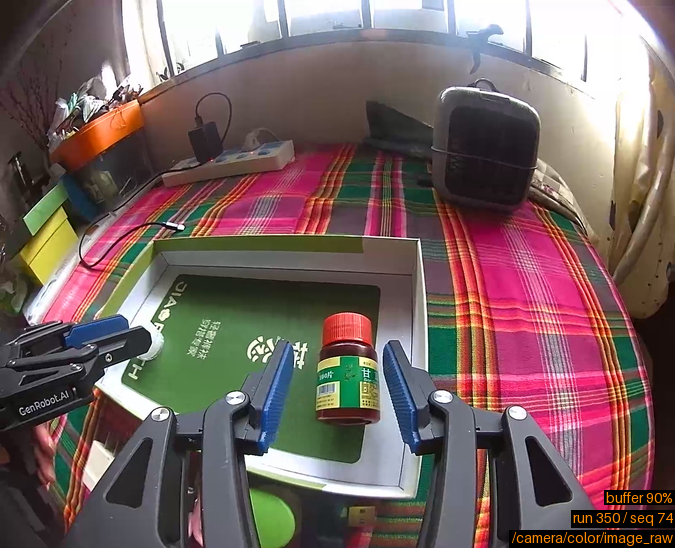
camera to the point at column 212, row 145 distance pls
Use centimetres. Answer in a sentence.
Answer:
The point at column 212, row 145 is at a depth of 37 centimetres.
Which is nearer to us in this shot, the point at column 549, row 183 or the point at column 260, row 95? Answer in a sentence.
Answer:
Out of the point at column 549, row 183 and the point at column 260, row 95, closest to the camera is the point at column 549, row 183.
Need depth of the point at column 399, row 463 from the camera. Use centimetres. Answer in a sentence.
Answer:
The estimated depth of the point at column 399, row 463 from the camera is 11 centimetres.
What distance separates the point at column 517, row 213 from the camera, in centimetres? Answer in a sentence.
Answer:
The camera sees the point at column 517, row 213 at a depth of 25 centimetres.
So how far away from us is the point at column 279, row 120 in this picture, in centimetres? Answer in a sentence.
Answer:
The point at column 279, row 120 lies at roughly 40 centimetres from the camera.
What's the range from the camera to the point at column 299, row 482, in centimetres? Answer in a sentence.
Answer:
The range from the camera to the point at column 299, row 482 is 8 centimetres.
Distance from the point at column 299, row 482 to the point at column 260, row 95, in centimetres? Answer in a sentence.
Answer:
As the crow flies, the point at column 260, row 95 to the point at column 299, row 482 is 52 centimetres.
